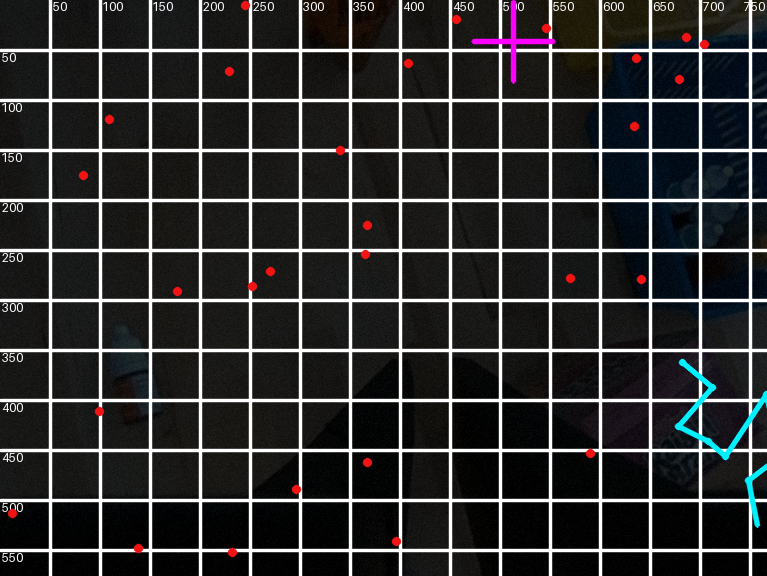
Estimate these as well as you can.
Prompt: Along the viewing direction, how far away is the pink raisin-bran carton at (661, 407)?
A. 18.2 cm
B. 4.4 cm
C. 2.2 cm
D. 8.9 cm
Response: A

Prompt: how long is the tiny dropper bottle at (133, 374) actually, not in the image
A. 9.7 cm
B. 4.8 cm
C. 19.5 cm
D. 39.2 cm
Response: B

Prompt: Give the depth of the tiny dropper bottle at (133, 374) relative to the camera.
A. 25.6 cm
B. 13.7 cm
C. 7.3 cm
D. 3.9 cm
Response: A

